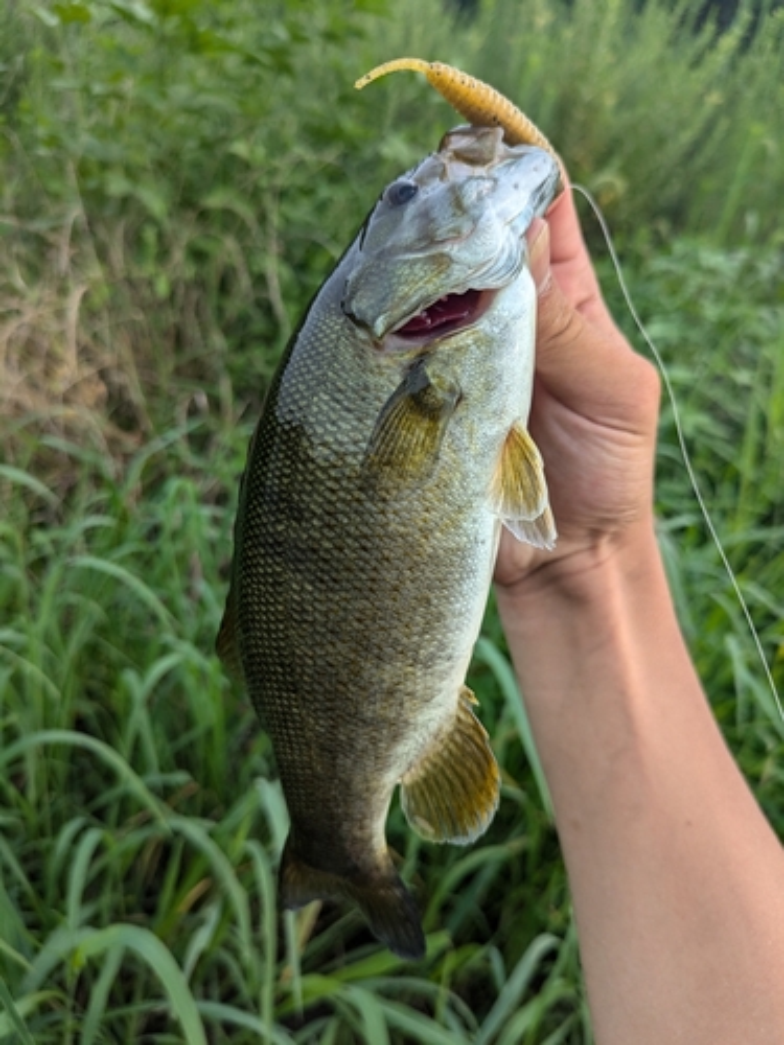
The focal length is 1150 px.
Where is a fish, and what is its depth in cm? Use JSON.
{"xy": [394, 521], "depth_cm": 40.3}
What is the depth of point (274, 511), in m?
0.41
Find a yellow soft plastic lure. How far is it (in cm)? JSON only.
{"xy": [471, 101], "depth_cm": 41.2}
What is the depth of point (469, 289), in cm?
40.7
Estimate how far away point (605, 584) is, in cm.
55.2
